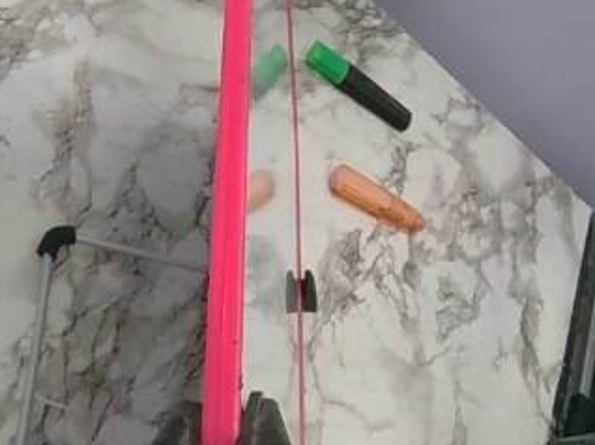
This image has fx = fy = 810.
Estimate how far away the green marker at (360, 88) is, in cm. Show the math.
Real size: about 10.7 cm
Edge pixels: (309, 48), (408, 125)
Apparent size = sqrt((408 - 309)^2 + (125 - 48)^2) = 125 px
Depth = focal length * real size / apparent size = 810 * 10.7 / 125 = 69.3 cm
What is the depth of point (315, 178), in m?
0.600
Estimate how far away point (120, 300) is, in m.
0.447
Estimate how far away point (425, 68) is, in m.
0.780
